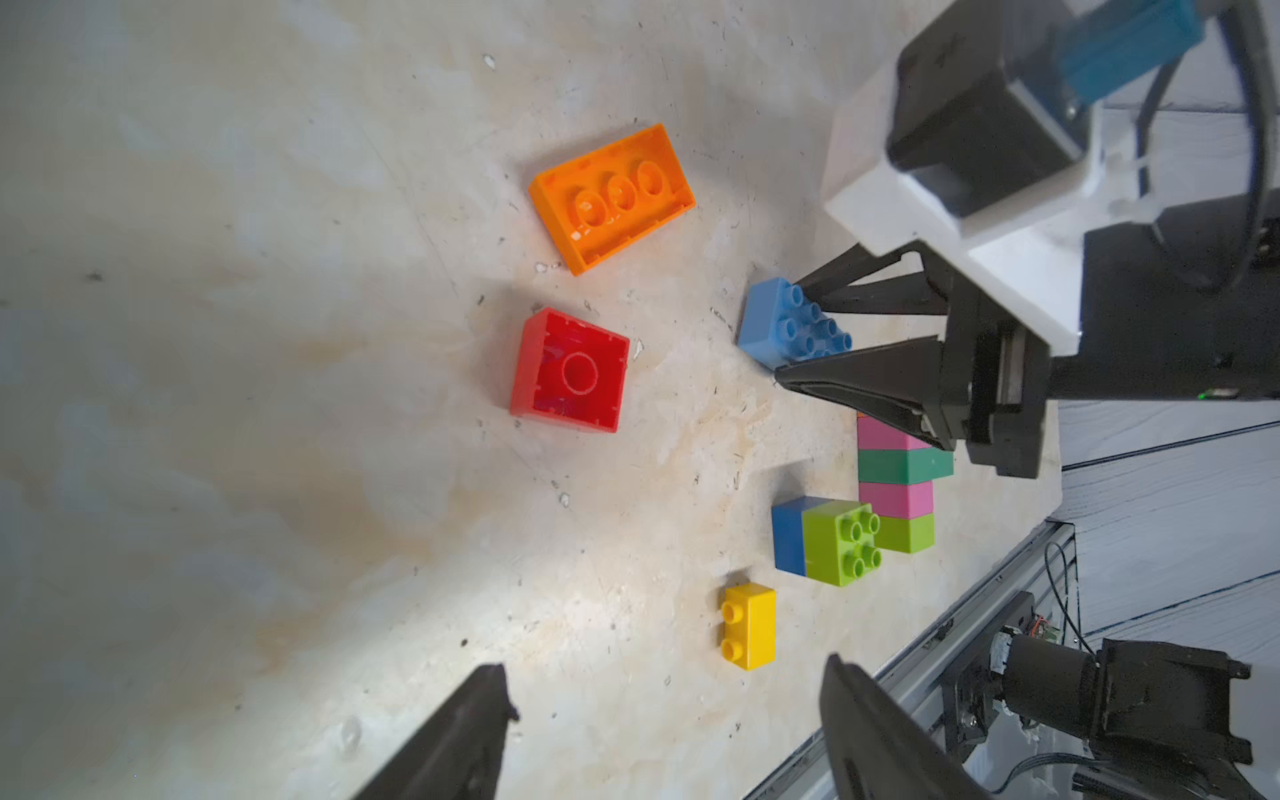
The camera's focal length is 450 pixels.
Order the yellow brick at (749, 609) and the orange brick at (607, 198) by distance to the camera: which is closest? orange brick
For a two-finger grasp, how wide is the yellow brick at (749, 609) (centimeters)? 2.3
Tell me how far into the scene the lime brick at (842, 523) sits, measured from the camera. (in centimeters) 20.8
